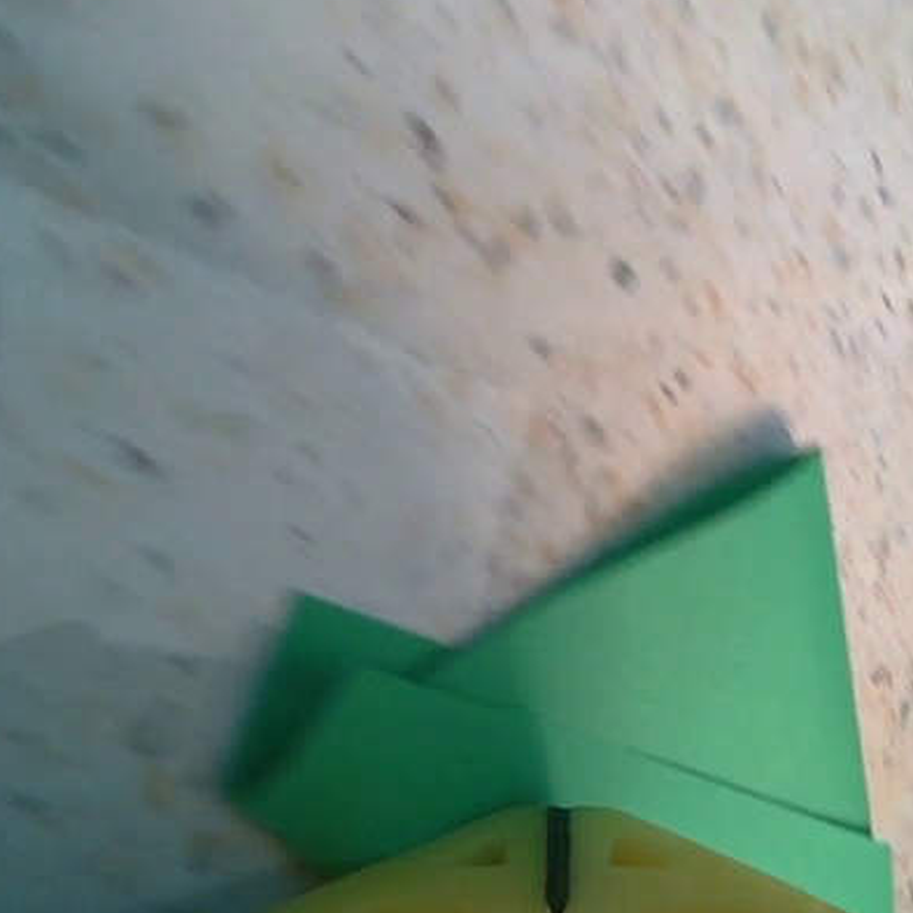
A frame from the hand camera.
the green paper at x=695, y=648 target offset from the fingertips (centimetres; positive means right and up and forward): 2, 1, 2
